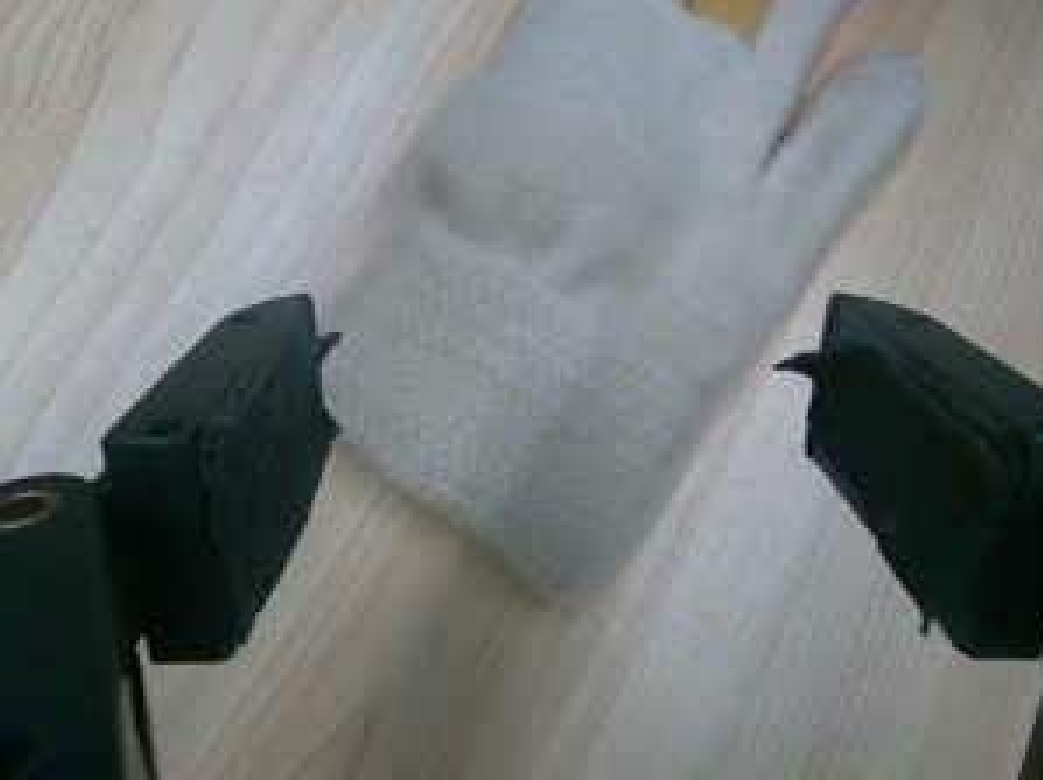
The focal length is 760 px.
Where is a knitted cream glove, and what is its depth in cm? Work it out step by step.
Pixel: (614, 218)
Opposite edges: (448, 98), (777, 317)
Apparent span = sqrt((777 - 448)^2 + (317 - 98)^2) = 395 px
Actual span: about 8.8 cm
Distance = focal length * actual span / apparent span = 760 * 8.8 / 395 = 16.9 cm
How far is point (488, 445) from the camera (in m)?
0.149
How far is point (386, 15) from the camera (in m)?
0.194
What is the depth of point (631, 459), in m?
0.153
